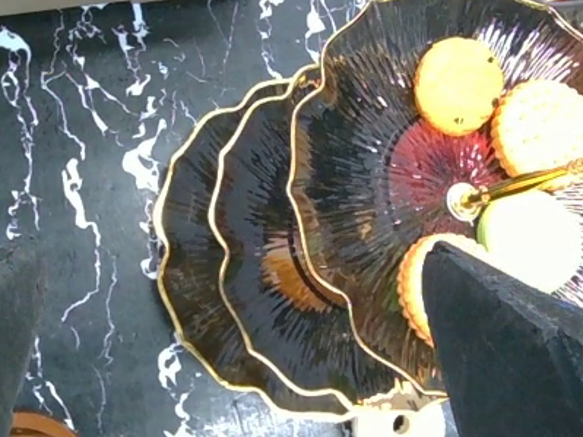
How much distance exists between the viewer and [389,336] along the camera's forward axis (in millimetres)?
240

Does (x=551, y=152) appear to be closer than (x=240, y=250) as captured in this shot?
Yes

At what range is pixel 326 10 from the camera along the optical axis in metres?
0.527

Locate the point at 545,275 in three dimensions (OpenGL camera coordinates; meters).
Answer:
(0.104, -0.023, -0.269)

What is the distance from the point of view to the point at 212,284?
448 mm

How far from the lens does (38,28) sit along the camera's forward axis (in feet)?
1.524

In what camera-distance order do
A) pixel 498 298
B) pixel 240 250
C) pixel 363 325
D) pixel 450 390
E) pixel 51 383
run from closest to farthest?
pixel 498 298, pixel 450 390, pixel 363 325, pixel 240 250, pixel 51 383

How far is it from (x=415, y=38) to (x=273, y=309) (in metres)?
0.152

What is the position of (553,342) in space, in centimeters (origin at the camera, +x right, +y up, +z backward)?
(3.6, -1.7, -9.2)

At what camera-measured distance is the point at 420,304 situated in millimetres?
244

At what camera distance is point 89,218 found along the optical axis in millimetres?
463

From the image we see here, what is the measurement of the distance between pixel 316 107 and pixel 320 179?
0.027m

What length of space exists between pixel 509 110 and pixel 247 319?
16.1 cm

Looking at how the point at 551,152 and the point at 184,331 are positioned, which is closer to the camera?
the point at 551,152

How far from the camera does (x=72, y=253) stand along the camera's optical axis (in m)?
0.458

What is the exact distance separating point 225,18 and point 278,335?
284 mm

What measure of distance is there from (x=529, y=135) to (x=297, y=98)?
4.17 inches

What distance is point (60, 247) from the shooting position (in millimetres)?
456

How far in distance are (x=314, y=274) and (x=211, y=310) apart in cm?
23.8

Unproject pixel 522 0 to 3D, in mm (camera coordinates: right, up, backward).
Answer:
(101, 95, -278)

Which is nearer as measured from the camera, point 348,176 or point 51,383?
point 348,176

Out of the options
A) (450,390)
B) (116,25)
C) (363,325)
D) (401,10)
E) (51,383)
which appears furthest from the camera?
(116,25)

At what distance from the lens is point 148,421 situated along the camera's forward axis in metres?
0.462
